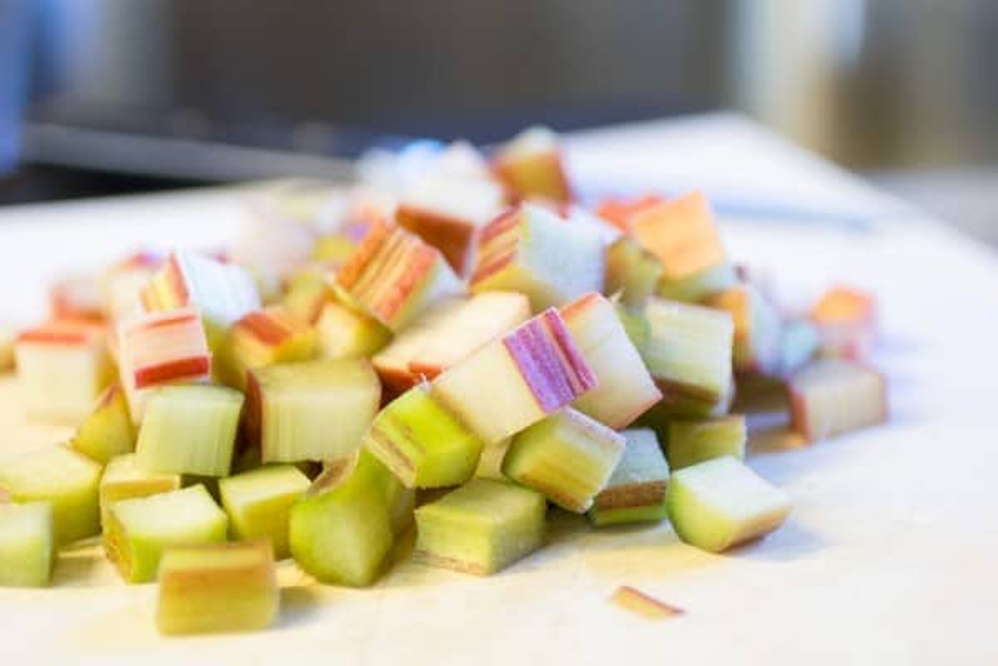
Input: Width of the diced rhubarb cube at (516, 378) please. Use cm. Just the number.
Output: 1.2
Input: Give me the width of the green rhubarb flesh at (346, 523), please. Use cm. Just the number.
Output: 1.4
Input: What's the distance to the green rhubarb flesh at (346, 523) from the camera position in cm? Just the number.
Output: 28.7
